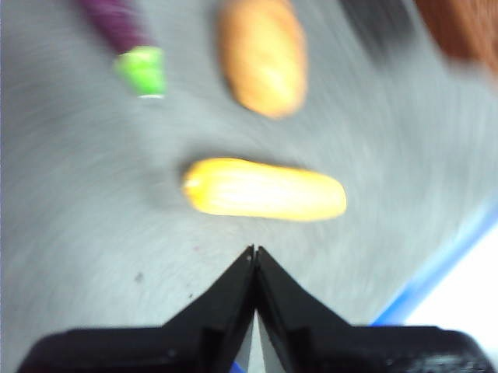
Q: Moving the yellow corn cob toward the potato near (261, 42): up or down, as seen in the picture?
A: up
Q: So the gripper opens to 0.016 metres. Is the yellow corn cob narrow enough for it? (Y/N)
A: N
